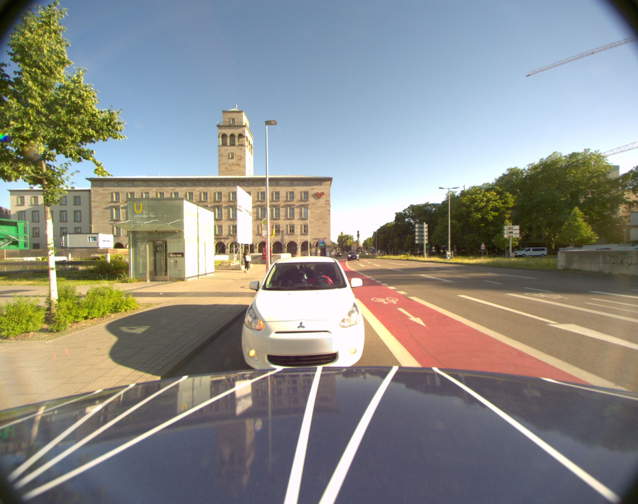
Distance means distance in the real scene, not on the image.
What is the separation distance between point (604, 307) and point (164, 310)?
11818mm

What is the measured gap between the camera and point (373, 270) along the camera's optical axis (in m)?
17.9

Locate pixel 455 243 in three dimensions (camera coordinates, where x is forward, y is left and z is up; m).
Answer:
(59.82, -36.17, 2.86)

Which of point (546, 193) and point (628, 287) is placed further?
point (546, 193)

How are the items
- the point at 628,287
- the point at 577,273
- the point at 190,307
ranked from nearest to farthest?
the point at 190,307 < the point at 628,287 < the point at 577,273

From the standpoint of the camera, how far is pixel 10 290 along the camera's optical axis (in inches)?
361

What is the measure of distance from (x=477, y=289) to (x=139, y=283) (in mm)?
15480

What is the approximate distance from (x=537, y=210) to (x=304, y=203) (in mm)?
59199

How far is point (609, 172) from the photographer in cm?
6083

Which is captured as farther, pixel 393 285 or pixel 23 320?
pixel 393 285

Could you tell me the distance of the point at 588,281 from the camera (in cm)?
976

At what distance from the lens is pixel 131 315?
5800 millimetres

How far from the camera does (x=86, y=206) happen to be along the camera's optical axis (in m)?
58.3

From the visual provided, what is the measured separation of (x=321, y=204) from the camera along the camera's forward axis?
56000 millimetres

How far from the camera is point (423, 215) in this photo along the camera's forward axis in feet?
247

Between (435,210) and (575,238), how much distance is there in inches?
1842

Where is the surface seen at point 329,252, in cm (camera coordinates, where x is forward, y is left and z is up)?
(5587, -232, 61)

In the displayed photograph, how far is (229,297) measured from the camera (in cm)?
799

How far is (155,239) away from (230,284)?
14.5 ft

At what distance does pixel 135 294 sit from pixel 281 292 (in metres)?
7.41

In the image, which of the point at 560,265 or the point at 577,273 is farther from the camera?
the point at 560,265

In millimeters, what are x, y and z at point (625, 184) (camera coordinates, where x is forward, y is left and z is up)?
(49441, -67442, 15385)

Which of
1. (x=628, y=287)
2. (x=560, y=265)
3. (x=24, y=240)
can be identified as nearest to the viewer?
(x=628, y=287)
